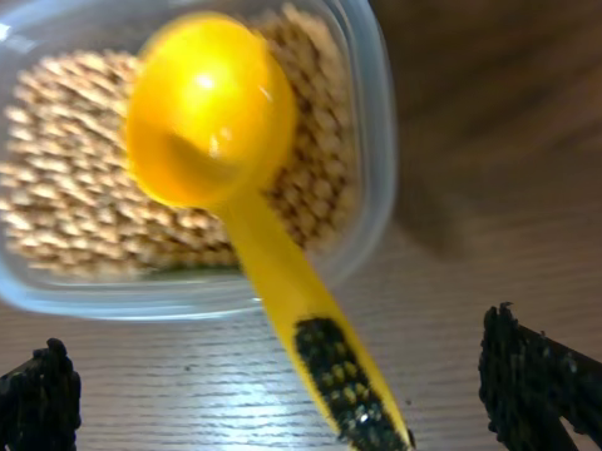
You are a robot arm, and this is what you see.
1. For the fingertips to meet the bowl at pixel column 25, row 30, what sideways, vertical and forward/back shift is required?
left 9.0 cm, up 7.4 cm, forward 9.6 cm
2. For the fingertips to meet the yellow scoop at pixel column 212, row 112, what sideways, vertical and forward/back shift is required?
left 2.0 cm, up 4.5 cm, forward 8.8 cm
